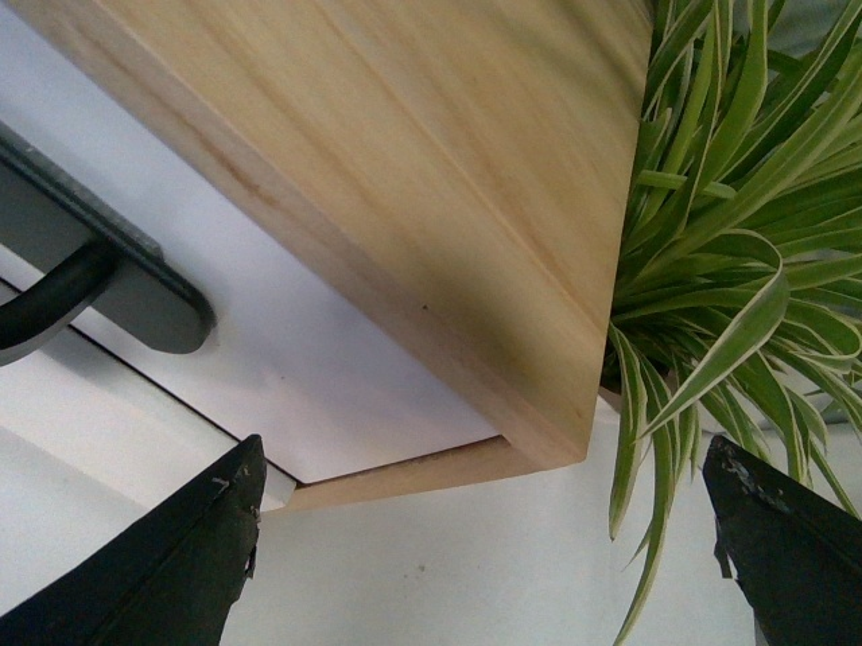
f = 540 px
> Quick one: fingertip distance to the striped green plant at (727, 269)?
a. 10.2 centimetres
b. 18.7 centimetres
b.
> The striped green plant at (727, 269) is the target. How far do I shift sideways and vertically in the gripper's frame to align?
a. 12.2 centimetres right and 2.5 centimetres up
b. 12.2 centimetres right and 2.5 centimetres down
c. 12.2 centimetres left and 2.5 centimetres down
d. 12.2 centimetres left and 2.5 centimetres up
b.
